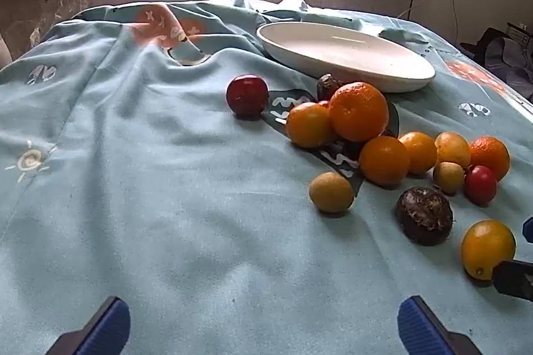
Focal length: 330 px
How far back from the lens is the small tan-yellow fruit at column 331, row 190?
About 21 centimeters.

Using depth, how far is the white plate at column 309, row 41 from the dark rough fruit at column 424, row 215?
It comes to 40 centimeters.

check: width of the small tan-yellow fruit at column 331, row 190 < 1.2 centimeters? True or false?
False.

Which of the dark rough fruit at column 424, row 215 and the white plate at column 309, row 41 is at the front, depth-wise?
The dark rough fruit, I think.

